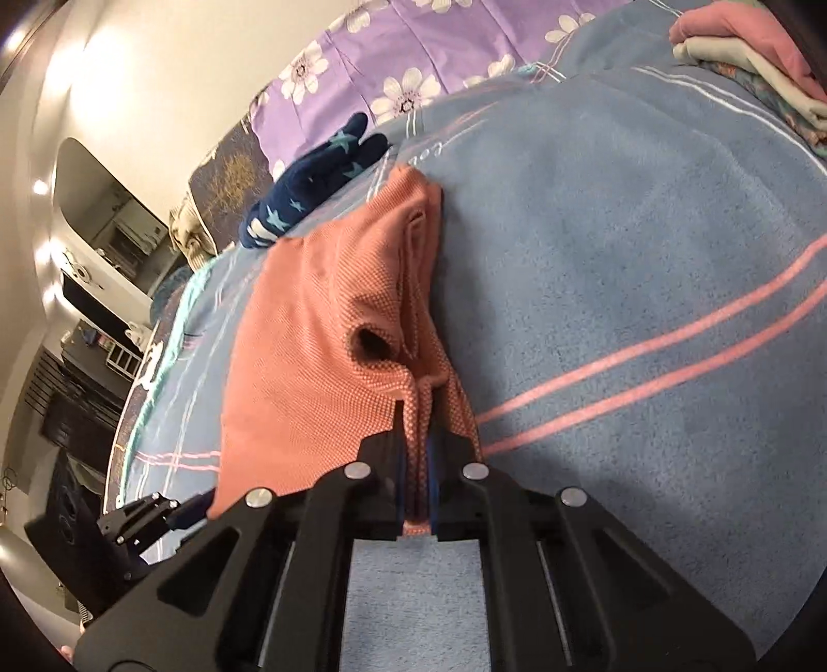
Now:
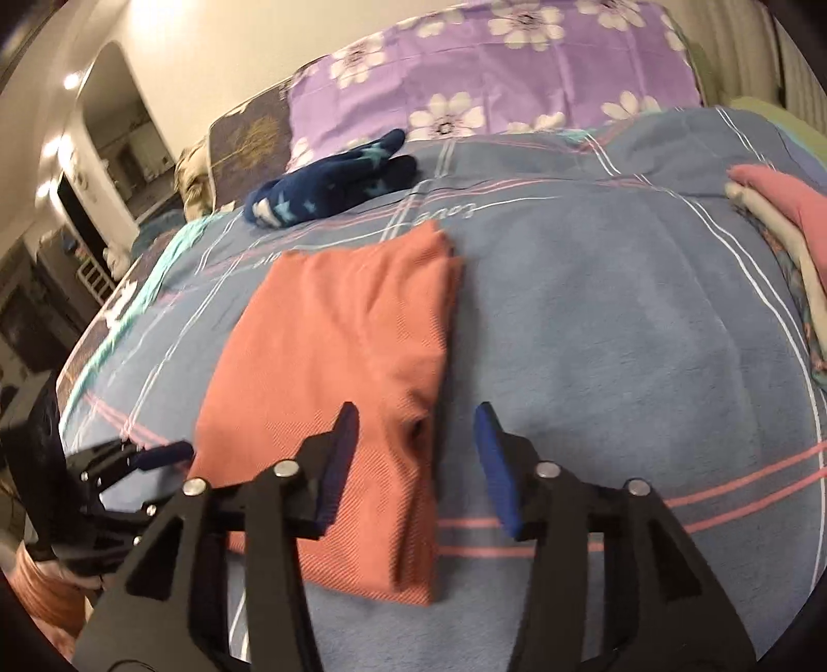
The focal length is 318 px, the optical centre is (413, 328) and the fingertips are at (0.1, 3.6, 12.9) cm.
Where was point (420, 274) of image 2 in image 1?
[401, 207]
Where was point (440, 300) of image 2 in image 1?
[422, 218]
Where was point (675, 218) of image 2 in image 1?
[628, 83]
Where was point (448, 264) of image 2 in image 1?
[425, 191]
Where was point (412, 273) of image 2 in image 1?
[393, 210]
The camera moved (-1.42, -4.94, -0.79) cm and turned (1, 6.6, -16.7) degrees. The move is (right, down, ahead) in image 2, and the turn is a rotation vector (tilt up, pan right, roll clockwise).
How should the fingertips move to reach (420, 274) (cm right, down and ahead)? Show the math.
Same point in image 1: (401, 207)
Lens distortion: too large to triangulate
Estimated depth ≈ 22.9 cm
Right of the camera = (x - centre x) * depth / focal length = (420 - 413) * 22.9 / 318 = 0.5 cm
Down from the camera = (y - centre y) * depth / focal length = (274 - 328) * 22.9 / 318 = -3.9 cm
Offset = (right, down, depth) - fingertips = (0.5, -3.9, 22.9) - (0.1, 3.6, 12.9) = (0.4, -7.5, 10.0) cm
If I closed now, would that point be between the fingertips? no
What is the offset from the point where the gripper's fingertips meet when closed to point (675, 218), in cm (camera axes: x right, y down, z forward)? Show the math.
Same point in image 1: (628, 83)
Lens distortion: too large to triangulate
Estimated depth ≈ 18.1 cm
Right of the camera ≈ 21.4 cm
Down from the camera ≈ -8.9 cm
Offset = (right, down, depth) - fingertips = (21.4, -8.9, 18.1) - (0.1, 3.6, 12.9) = (21.3, -12.5, 5.2) cm
If I closed now, would that point be between the fingertips? no
